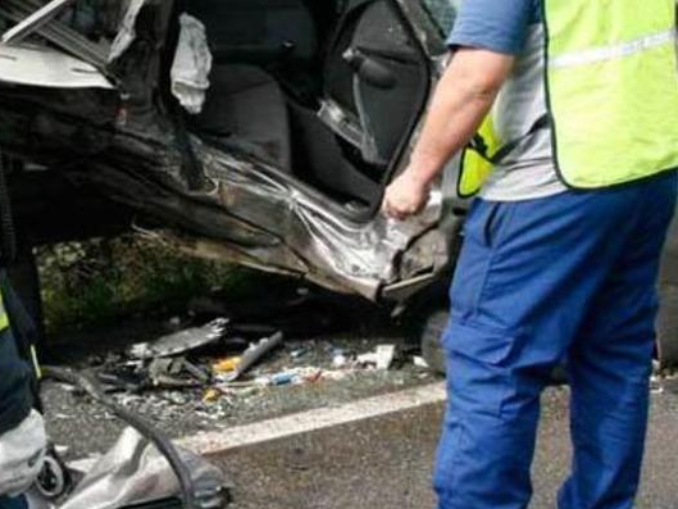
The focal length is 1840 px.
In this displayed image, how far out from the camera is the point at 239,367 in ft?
18.9

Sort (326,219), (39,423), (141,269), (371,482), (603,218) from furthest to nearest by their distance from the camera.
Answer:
1. (141,269)
2. (326,219)
3. (371,482)
4. (603,218)
5. (39,423)

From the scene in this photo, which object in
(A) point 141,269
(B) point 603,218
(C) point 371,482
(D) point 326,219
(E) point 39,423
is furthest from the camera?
(A) point 141,269

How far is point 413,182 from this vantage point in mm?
3964

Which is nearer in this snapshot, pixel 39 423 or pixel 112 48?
pixel 39 423

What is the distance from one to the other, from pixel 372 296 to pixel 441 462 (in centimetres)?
146

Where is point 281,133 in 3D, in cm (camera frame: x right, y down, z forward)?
(-19, -40, 608)

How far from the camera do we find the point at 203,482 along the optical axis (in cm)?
405

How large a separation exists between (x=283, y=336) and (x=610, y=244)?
2.20m

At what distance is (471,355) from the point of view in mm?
4045

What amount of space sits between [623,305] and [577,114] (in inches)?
19.3

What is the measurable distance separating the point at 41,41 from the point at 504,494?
7.02 ft

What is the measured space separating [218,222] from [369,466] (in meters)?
1.21

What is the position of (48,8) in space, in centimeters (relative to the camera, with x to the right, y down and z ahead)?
(-83, -70, 522)

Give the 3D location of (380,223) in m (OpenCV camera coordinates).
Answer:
(0.12, -0.09, 5.62)

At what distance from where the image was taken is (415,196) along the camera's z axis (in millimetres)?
3961

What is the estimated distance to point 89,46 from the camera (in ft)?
17.8

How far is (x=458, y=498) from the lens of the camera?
13.3 ft

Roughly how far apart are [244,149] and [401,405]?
1058 millimetres

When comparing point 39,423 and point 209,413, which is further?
point 209,413

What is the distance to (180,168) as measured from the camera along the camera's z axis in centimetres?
570

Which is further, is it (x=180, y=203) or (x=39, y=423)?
(x=180, y=203)

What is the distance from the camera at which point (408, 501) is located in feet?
15.4
